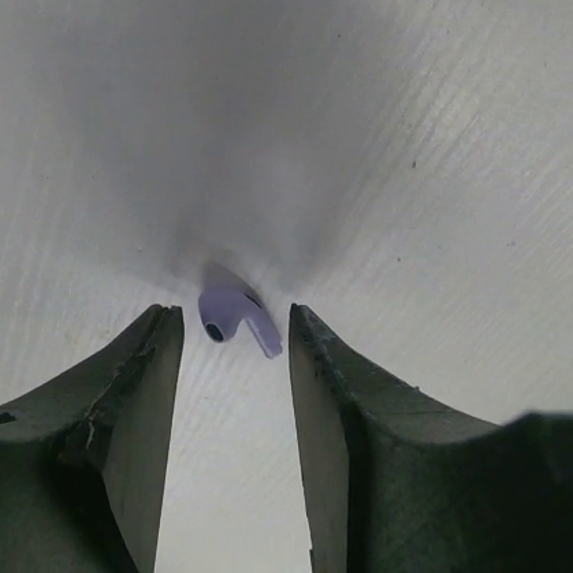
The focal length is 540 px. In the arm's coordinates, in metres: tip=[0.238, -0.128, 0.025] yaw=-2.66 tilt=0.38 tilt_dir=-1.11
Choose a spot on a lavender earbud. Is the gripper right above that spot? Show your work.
Lavender earbud: pixel (223, 305)
Where the gripper would land: (232, 313)
Offset right in the image ≈ -0.003 m
Offset up in the image ≈ 0.001 m
Image right, in the arm's axes = (cos(yaw), sin(yaw)) = (cos(-2.66), sin(-2.66)) = (-0.886, -0.463)
Image up, in the arm's axes = (-sin(yaw), cos(yaw)) = (0.463, -0.886)
Move = offset right × image right + offset up × image up = -0.003 × (-0.886, -0.463) + 0.001 × (0.463, -0.886) = (0.003, 0.001) m
Goal = tip + move = (0.238, -0.128) + (0.003, 0.001) = (0.241, -0.127) m
Distance to move = √(0.003² + 0.001²) = 0.003 m
Lined up (within 0.02 m)? 0.003 < 0.02, so yes
